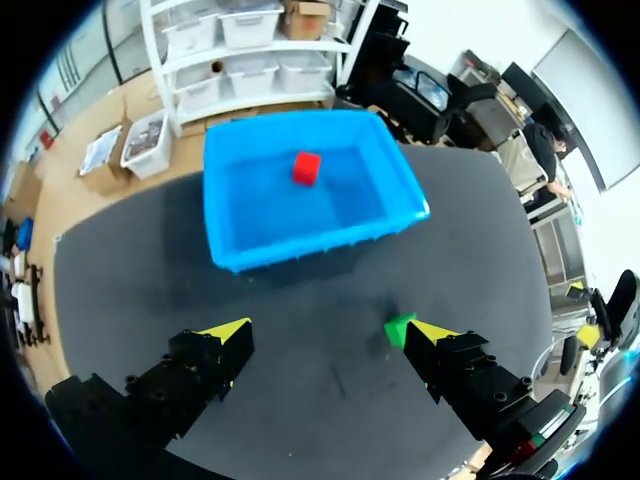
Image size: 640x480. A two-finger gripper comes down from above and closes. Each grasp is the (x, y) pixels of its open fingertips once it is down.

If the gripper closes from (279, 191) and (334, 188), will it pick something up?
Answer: No

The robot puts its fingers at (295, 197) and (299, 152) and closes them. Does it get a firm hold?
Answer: No

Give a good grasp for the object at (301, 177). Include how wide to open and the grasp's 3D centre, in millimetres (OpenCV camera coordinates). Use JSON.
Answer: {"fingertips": [[286, 170], [323, 177]], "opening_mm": 51, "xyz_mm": [-32, -94, 268]}

